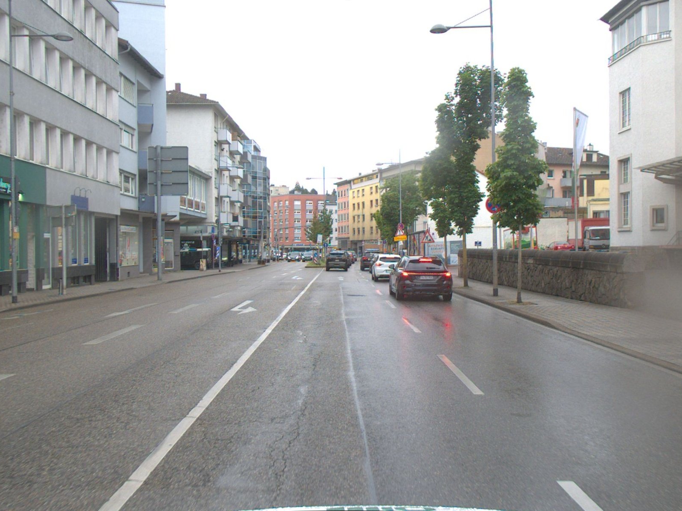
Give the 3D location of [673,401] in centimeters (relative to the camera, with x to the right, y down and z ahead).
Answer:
(363, 152, 750)

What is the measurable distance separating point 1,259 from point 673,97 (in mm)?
32824

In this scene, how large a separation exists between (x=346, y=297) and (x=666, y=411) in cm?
1820

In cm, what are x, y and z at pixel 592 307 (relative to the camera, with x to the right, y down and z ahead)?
(661, 130, 1804)

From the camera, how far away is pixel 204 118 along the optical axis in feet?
230

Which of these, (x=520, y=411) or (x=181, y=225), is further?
(x=181, y=225)

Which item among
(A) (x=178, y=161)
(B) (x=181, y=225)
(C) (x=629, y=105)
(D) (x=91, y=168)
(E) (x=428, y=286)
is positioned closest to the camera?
(E) (x=428, y=286)

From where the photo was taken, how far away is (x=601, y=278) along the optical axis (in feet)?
60.7

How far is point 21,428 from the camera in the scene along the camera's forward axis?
19.8ft

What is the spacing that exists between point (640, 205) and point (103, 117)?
29427mm

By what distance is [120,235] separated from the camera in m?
40.1

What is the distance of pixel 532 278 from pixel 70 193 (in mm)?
21223

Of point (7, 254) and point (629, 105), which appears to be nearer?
point (7, 254)

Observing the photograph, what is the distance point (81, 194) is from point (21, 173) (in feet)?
20.7

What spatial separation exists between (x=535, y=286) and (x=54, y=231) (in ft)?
68.8

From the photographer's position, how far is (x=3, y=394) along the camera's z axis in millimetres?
7620

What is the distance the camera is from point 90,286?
35.6 m

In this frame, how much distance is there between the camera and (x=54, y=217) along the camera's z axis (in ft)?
93.9

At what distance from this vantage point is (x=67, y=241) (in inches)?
1115

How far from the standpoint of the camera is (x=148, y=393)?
751 cm

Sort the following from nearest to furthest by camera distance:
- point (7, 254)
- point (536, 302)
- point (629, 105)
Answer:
point (536, 302) < point (7, 254) < point (629, 105)

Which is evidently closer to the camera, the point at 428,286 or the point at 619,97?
the point at 428,286

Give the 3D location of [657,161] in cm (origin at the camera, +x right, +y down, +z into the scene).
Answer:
(1679, -478, 3644)
